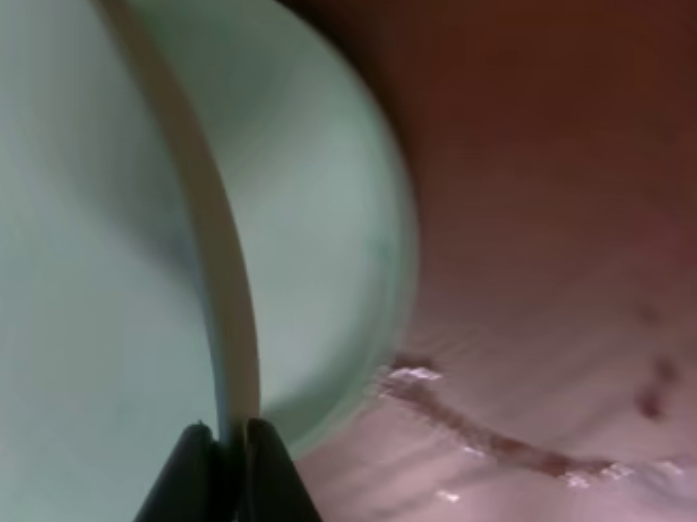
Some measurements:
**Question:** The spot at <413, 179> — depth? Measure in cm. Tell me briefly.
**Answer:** 22.4 cm from the camera.

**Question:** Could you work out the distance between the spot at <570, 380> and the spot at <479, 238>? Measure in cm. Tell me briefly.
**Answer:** About 5.4 cm, straight-line.

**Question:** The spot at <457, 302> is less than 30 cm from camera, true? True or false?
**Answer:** True

